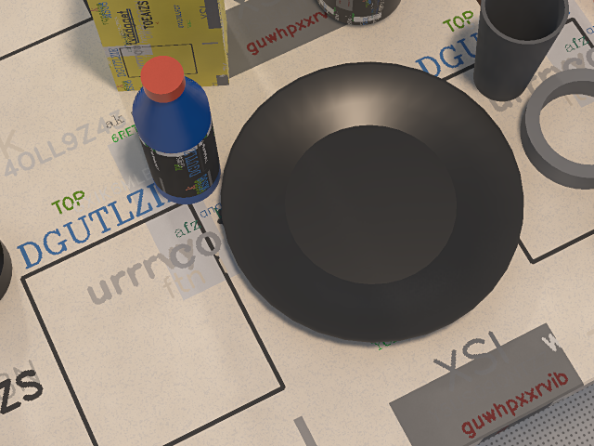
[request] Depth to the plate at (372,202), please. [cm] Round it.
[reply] 91 cm
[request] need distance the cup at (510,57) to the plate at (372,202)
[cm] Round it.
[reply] 16 cm
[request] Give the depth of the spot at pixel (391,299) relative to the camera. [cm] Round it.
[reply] 88 cm
